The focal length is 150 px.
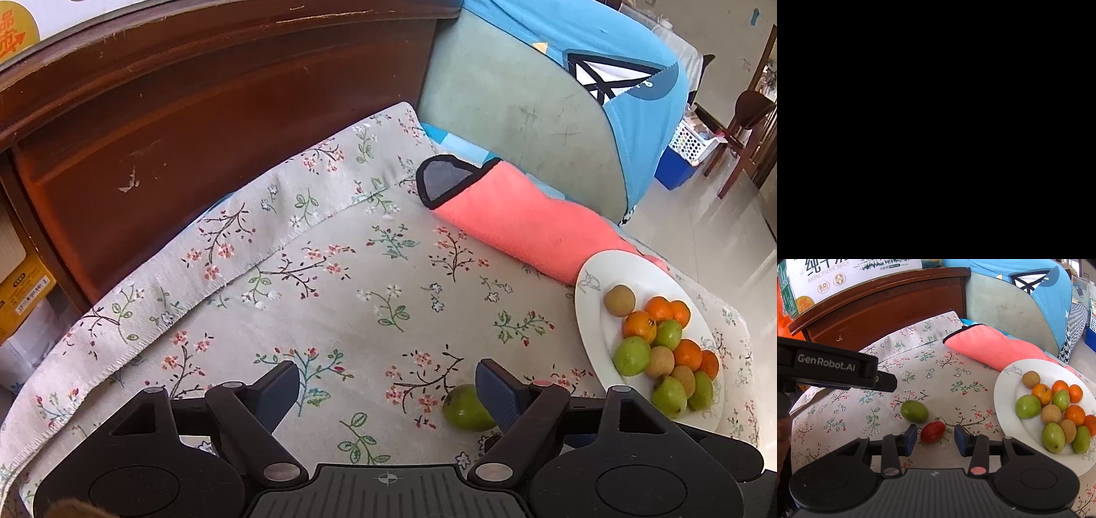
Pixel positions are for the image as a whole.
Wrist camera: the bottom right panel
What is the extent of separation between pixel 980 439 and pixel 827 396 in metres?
0.310

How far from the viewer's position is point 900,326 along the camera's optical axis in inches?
13.35

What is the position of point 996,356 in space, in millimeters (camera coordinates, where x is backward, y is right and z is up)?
(-240, 109, 64)

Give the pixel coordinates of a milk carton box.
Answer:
(846,277)

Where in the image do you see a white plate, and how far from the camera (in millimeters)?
(1002, 398), 177 millimeters

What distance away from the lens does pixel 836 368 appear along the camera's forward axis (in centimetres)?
6.7

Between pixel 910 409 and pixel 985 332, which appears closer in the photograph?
pixel 910 409

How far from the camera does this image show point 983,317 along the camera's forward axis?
0.403 metres

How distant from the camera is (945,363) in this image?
0.874 ft

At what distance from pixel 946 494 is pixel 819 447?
0.231 metres

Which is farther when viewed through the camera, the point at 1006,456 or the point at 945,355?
the point at 945,355

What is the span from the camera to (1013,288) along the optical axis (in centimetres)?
26.1

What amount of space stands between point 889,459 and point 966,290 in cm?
50.3

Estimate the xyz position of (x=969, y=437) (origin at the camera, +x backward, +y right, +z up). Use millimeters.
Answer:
(-98, 24, -31)

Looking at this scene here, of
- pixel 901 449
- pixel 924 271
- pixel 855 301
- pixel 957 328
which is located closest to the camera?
pixel 901 449

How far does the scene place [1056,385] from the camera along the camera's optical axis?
0.535ft

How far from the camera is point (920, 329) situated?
340 millimetres

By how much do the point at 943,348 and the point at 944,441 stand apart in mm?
213

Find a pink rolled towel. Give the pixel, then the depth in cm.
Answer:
(986, 348), 25.2 cm

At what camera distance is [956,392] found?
0.698 feet
